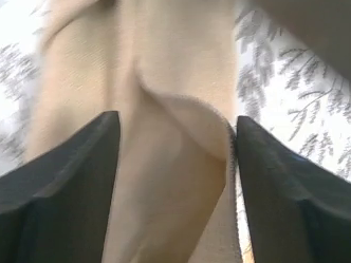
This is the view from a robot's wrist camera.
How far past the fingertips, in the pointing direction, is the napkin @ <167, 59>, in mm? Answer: 45 mm along the approach axis.
